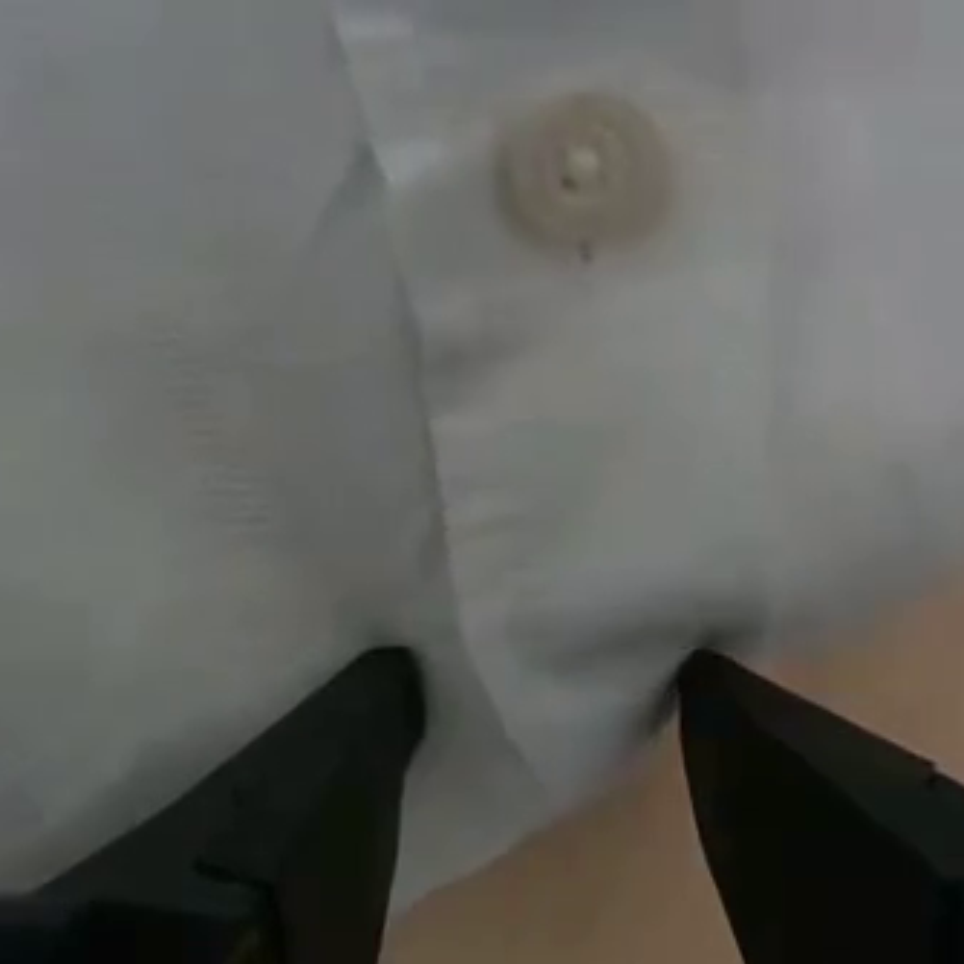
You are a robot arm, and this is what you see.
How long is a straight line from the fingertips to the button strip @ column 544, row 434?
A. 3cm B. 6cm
A

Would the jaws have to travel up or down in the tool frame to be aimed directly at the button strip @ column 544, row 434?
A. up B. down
A

